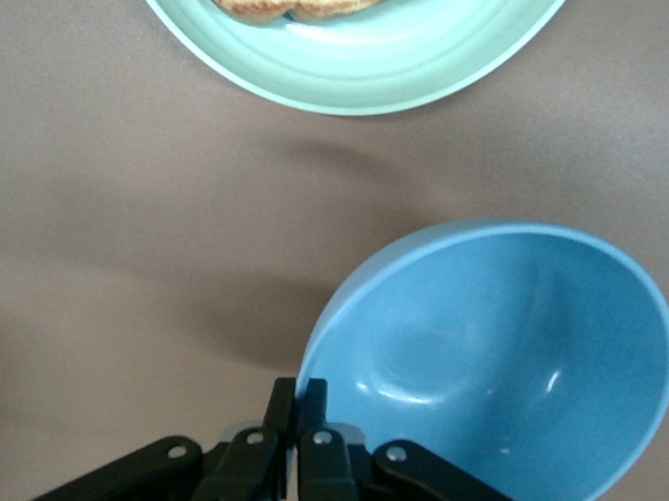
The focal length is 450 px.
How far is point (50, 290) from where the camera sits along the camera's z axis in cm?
25.2

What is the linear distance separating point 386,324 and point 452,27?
13.4 cm

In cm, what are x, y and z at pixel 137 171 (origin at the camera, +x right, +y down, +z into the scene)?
(-10.2, -4.1, 22.7)

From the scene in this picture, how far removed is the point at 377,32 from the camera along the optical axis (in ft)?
0.653

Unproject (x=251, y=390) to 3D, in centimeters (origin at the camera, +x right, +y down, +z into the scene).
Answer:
(-5.2, 8.7, 27.6)

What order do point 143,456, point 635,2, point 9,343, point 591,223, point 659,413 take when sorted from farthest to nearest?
point 9,343 > point 591,223 > point 635,2 > point 659,413 > point 143,456

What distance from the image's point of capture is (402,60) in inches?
7.90

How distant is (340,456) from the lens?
11.0 cm

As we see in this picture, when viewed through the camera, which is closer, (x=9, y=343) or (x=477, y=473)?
(x=477, y=473)

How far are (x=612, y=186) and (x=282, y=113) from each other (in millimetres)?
173

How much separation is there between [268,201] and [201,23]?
0.087 metres

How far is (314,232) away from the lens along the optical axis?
0.783ft

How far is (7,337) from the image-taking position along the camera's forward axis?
10.39 inches

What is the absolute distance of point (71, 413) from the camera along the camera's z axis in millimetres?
285

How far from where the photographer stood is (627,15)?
0.202m

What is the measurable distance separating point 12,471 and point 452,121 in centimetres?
36.6

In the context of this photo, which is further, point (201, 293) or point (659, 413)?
point (201, 293)

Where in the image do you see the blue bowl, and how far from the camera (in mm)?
(496,361), 202 mm
